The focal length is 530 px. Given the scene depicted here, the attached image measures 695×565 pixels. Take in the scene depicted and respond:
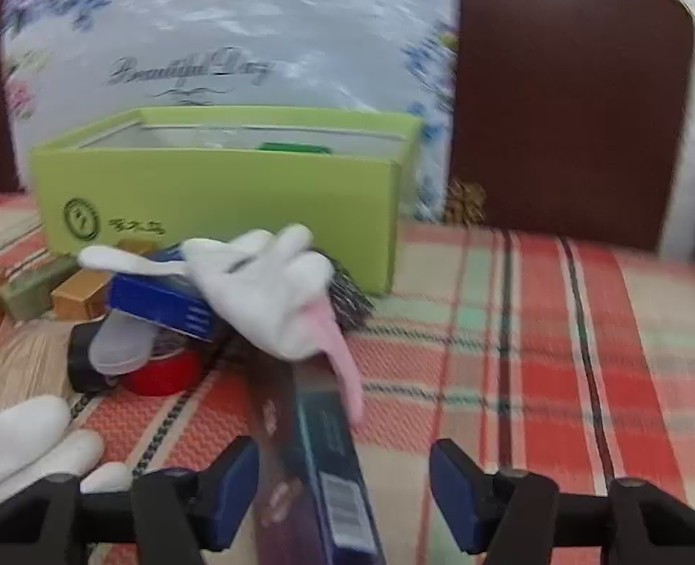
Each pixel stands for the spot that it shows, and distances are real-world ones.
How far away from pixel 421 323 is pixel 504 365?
58 millimetres

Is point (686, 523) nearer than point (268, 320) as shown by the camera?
Yes

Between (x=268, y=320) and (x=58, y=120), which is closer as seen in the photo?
(x=268, y=320)

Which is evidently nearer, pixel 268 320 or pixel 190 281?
pixel 268 320

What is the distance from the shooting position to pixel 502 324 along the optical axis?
12.47 inches

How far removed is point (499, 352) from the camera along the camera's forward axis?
292mm

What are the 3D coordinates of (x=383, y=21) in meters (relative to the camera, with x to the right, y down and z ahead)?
(0.030, -0.215, 0.404)

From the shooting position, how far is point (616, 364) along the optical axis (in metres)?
0.281

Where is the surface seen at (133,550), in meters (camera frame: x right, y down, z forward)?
(-0.077, 0.095, 0.164)

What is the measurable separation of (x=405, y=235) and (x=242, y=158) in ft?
0.512

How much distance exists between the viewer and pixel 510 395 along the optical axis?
0.260 m

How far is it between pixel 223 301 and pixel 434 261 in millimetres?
200

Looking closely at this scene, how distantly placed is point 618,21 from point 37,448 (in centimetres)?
48.0

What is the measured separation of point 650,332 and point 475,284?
0.406ft

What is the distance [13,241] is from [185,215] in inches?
7.88

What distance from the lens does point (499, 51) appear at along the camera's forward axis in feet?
1.298

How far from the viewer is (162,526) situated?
7.2 centimetres

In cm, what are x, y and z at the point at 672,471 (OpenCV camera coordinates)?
(15.5, 8.7, 20.9)

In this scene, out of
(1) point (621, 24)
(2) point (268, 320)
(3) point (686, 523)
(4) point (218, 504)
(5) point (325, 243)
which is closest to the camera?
(3) point (686, 523)

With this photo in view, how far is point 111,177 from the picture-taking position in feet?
1.104

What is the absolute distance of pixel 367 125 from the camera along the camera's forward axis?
436 millimetres

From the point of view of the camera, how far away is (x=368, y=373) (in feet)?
0.902

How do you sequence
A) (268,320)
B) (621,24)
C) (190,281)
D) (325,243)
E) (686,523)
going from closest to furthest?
(686,523) < (268,320) < (190,281) < (325,243) < (621,24)
